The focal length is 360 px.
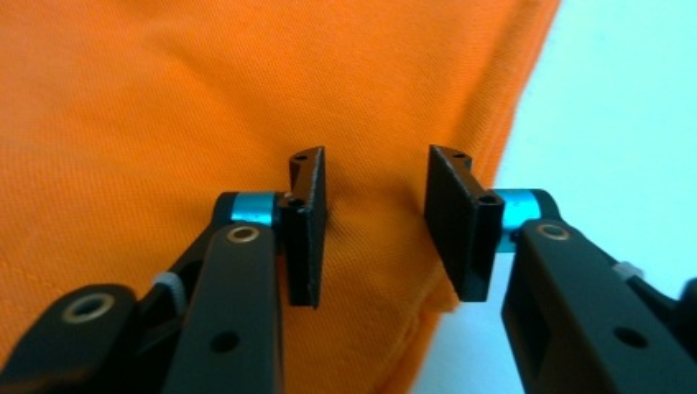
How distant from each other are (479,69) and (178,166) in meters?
0.12

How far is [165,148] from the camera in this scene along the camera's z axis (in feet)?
0.38

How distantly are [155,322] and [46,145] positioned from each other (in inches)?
3.31

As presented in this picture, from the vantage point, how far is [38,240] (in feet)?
0.33

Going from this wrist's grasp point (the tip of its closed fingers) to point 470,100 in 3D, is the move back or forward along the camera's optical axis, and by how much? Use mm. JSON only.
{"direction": "forward", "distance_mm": 25}

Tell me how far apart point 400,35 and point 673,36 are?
13.1cm

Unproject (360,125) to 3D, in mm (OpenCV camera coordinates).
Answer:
(5, -25, 126)

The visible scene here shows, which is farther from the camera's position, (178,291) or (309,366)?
(309,366)

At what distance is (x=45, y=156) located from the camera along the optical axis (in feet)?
0.35

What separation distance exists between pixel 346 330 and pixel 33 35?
15.5 centimetres

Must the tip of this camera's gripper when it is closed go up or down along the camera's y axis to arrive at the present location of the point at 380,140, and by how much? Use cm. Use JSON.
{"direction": "up", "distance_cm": 2.6}

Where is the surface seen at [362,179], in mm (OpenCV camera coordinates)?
(5, -6, 118)

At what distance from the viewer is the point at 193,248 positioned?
7.5 centimetres

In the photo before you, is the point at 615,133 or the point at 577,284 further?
the point at 615,133

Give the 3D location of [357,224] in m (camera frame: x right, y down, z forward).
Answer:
(0.003, 0.009, 0.111)

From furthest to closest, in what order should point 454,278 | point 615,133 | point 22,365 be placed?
point 615,133, point 454,278, point 22,365

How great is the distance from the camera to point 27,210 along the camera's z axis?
0.10 m

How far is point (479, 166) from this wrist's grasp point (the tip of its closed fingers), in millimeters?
41

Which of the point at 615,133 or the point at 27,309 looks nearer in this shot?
the point at 27,309

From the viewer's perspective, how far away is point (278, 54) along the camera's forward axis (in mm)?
141

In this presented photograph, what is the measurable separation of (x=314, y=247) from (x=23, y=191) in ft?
0.30

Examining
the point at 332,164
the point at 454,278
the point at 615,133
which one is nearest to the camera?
the point at 454,278

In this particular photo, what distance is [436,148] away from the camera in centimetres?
10.2

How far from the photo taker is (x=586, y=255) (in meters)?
0.07

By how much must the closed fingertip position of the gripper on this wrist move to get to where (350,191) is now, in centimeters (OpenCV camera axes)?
(-0.8, -0.8, 0.5)

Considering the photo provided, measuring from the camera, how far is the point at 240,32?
0.14 m

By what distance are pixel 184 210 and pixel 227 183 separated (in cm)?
1.5
